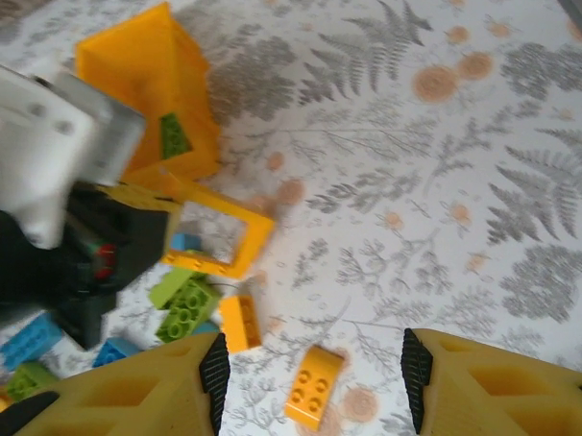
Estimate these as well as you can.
Suppose the blue brick seen at (x=34, y=338) stays put and the small orange brick seen at (x=315, y=390) is blown toward it. Would the small orange brick seen at (x=315, y=390) drift to the right in the photo?
a. yes b. no
b. no
Which edge of the image, right or left, is the blue brick seen at (x=34, y=338) closer to than the gripper is?
a. right b. left
b. left
